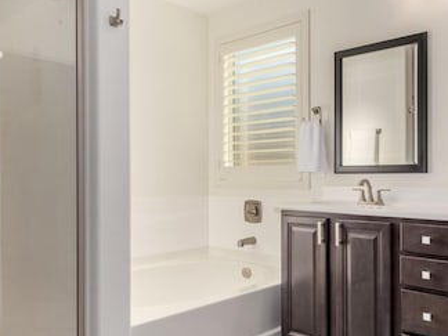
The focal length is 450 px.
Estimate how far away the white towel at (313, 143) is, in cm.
298.4
